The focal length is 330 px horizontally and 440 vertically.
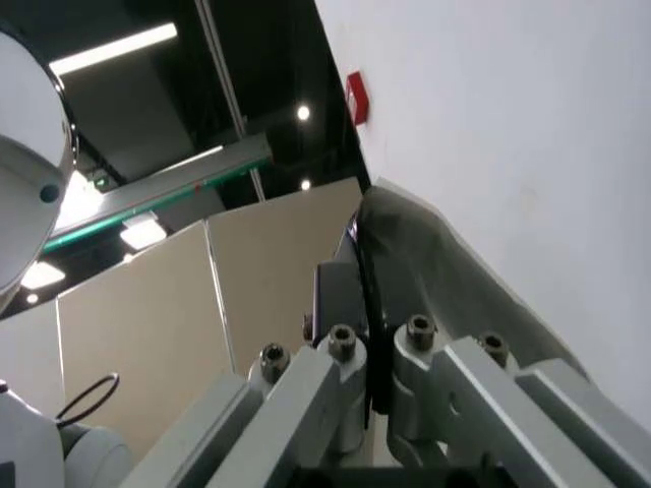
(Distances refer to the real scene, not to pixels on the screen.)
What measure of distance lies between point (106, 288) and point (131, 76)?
6.187 feet

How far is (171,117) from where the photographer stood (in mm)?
4018

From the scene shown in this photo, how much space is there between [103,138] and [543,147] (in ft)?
15.147

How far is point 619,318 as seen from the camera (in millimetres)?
358

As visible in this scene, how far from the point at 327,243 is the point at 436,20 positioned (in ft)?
6.910

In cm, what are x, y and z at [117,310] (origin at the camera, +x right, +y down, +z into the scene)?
(-153.9, 36.2, 247.3)

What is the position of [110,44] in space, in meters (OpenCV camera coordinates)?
(-2.004, -1.441, 3.102)

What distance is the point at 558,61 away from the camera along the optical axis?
1.150 feet

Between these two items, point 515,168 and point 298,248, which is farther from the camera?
point 298,248

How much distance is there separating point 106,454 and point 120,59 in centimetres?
375.9

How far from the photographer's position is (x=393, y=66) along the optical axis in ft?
2.405

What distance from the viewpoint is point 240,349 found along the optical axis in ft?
7.721

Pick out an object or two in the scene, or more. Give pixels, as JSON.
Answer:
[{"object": "garbage bag", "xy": [427, 266]}]

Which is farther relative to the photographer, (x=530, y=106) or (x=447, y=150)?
(x=447, y=150)

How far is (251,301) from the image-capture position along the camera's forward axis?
8.048ft

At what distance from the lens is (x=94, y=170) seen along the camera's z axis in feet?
13.625

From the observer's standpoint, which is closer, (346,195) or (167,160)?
(346,195)

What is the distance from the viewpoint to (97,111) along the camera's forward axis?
3.609 metres
